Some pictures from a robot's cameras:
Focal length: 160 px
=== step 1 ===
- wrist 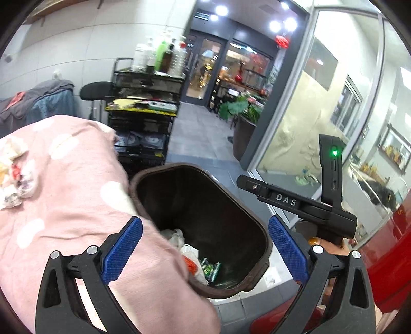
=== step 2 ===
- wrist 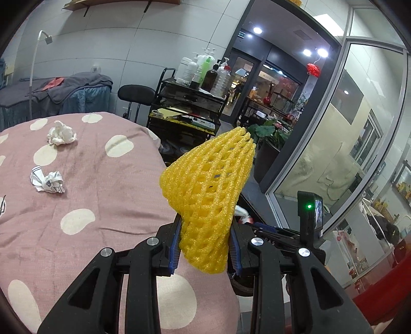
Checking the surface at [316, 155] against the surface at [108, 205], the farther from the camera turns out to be the surface at [316, 155].
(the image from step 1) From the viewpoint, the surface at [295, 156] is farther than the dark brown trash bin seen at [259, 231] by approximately 1428 mm.
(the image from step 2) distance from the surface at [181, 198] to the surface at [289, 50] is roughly 4930 mm
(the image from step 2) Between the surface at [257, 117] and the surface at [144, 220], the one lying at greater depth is the surface at [257, 117].
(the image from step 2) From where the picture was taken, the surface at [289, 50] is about 2884 mm away.
